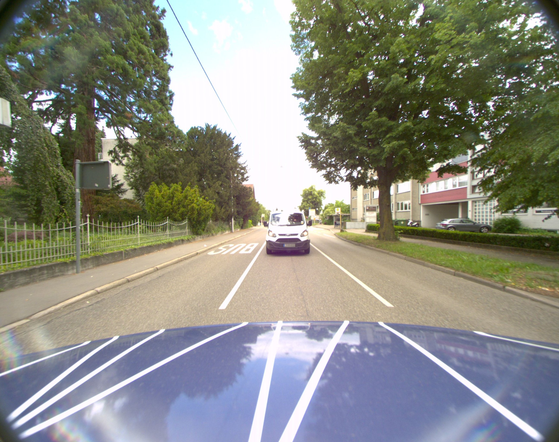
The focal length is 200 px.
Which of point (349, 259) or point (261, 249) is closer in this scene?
point (349, 259)

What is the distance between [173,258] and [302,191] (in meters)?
68.8

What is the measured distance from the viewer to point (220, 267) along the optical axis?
24.1 ft

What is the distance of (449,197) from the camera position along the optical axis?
25485 mm

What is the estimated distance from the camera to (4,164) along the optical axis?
693 cm

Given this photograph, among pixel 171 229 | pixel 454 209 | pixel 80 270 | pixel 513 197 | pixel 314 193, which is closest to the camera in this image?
pixel 80 270

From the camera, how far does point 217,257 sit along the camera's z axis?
9449 millimetres

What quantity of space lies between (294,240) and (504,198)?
7.63 m

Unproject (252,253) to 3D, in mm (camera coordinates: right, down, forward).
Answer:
(-1406, 1549, 9904)

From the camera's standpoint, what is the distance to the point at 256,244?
545 inches

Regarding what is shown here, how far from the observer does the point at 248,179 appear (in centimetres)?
2739

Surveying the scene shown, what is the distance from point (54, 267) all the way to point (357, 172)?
1501 centimetres

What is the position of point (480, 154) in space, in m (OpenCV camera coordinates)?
(9.35, -3.21, 9.18)

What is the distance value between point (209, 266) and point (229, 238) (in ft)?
32.7

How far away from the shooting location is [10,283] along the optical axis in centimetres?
437

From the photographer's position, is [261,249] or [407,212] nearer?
[261,249]

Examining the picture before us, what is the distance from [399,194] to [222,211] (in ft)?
103

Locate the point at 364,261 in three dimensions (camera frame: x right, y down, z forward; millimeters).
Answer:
(3363, 1533, 7886)

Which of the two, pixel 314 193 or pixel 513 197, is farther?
pixel 314 193

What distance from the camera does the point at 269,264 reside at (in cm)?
739

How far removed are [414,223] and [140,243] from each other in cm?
3429

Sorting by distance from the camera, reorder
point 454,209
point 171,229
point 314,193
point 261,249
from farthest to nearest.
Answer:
point 314,193 > point 454,209 > point 171,229 > point 261,249

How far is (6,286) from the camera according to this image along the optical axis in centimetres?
431
